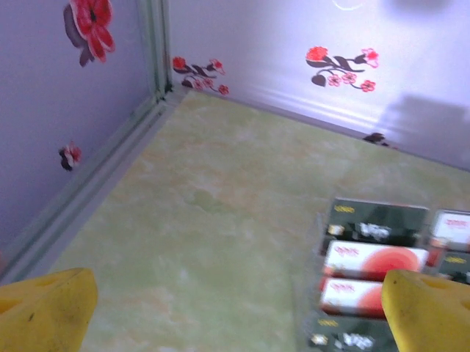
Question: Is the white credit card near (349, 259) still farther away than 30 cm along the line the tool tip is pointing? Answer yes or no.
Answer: no

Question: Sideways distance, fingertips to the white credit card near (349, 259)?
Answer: From here, 9.7 cm right.

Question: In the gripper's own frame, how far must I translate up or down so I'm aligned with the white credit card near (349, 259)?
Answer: It's 11.4 cm down.

